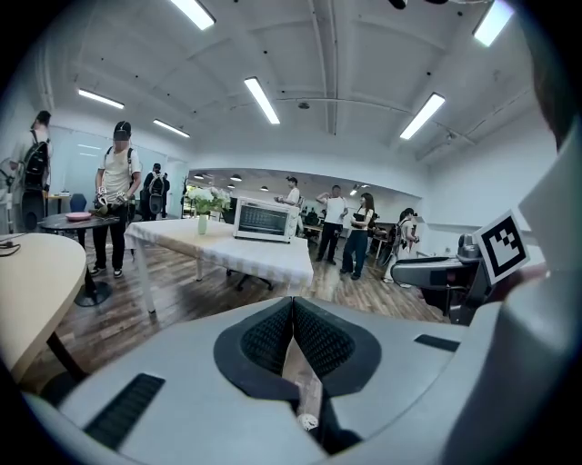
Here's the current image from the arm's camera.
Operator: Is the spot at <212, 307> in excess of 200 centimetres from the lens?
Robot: No.
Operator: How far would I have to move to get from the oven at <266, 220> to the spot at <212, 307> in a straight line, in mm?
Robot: 1089 millimetres.
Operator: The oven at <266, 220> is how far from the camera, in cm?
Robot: 96.6 centimetres.
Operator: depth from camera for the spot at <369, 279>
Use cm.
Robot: 277.4 centimetres.
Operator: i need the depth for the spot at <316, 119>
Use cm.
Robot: 321.6 centimetres.
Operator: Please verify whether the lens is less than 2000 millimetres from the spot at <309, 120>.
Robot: No.
